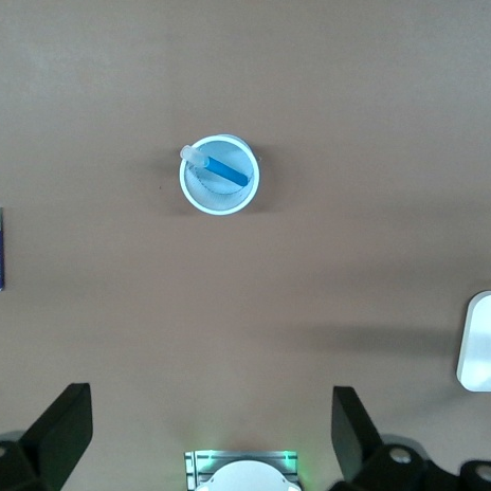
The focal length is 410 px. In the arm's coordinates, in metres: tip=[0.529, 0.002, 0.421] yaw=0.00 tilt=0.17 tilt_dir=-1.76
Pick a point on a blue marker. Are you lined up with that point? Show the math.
Blue marker: pixel (224, 169)
Spot straight below the gripper: (241, 203)
Error right in the picture ≈ -0.019 m
Error up in the picture ≈ 0.051 m
Picture right, in the arm's axes = (cos(yaw), sin(yaw)) = (cos(0.00), sin(0.00)) = (1.000, 0.000)
Picture up, in the arm's axes = (-sin(yaw), cos(yaw)) = (0.000, 1.000)
Move = error right × picture right + error up × picture up = -0.019 × (1.000, 0.000) + 0.051 × (0.000, 1.000) = (-0.019, 0.051) m
Goal = tip + move = (0.529, 0.002) + (-0.019, 0.051) = (0.510, 0.053) m
Length of the move = √((-0.019)² + 0.051²) = 0.054 m
Lined up (within 0.02 m)? 0.054 ≥ 0.02, so no
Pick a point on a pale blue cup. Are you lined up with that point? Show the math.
Pale blue cup: pixel (219, 212)
Spot straight below the gripper: (241, 203)
Error right in the picture ≈ -0.024 m
Error up in the picture ≈ 0.006 m (as if seen from straight overhead; perspective puts the point's pixel below the landing spot)
Picture right, in the arm's axes = (cos(yaw), sin(yaw)) = (cos(0.00), sin(0.00)) = (1.000, 0.000)
Picture up, in the arm's axes = (-sin(yaw), cos(yaw)) = (0.000, 1.000)
Move = error right × picture right + error up × picture up = -0.024 × (1.000, 0.000) + 0.006 × (0.000, 1.000) = (-0.024, 0.006) m
Goal = tip + move = (0.529, 0.002) + (-0.024, 0.006) = (0.505, 0.008) m
Length of the move = √((-0.024)² + 0.006²) = 0.025 m
Lined up (within 0.02 m)? 0.025 ≥ 0.02, so no
